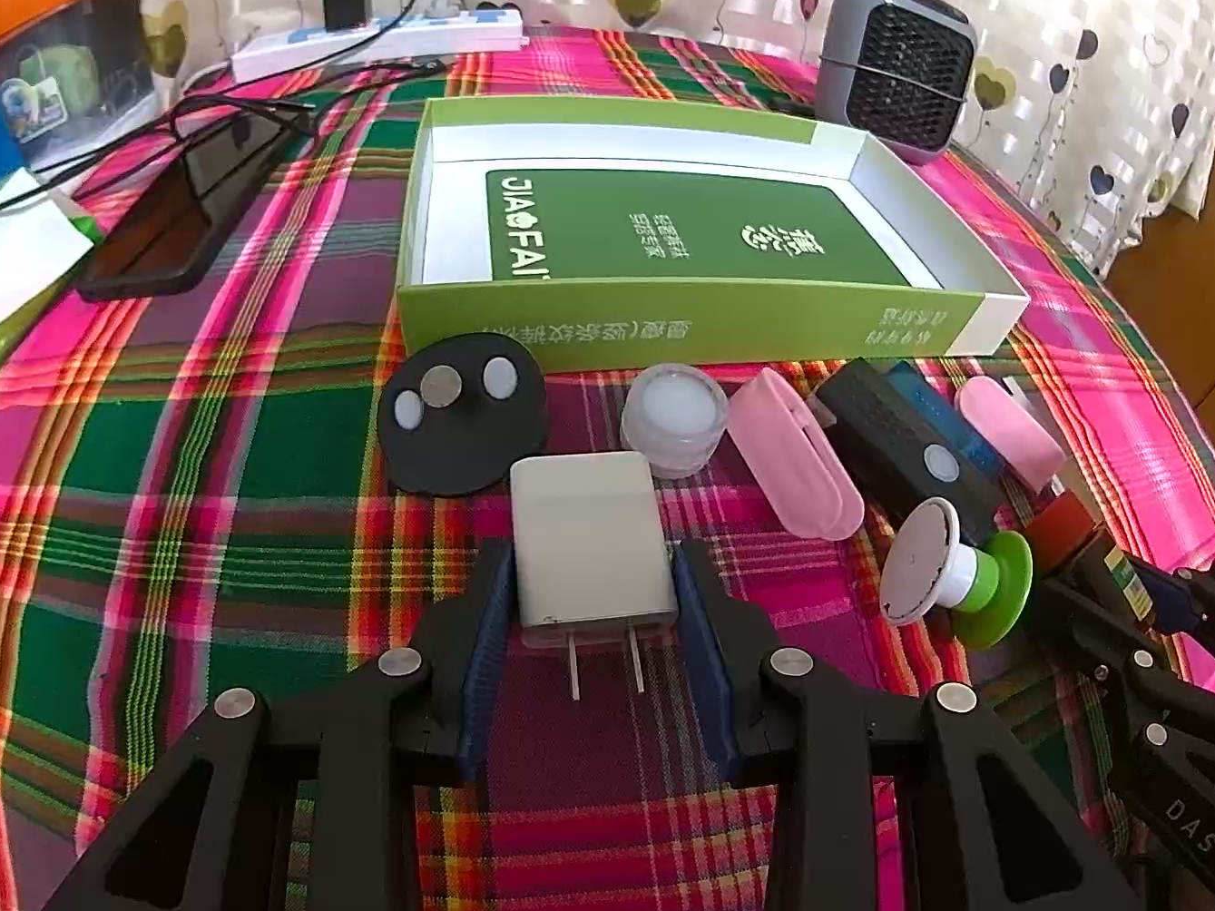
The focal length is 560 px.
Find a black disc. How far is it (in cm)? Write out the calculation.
Pixel: (464, 422)
Endpoints: (452, 336), (472, 494)
Span in pixels = sqrt((472 - 452)^2 + (494 - 336)^2) = 159 px
Actual span ≈ 4.0 cm
Distance = focal length * actual span / span in pixels = 560 * 4.0 / 159 = 14.1 cm
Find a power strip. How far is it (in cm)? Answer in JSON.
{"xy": [373, 41], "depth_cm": 35.7}
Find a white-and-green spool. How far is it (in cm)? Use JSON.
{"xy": [954, 572], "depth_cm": 10.9}
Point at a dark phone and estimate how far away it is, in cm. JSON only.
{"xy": [182, 213], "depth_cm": 19.7}
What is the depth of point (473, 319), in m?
0.15
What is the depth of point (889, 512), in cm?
14.1
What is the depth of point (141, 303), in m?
0.17
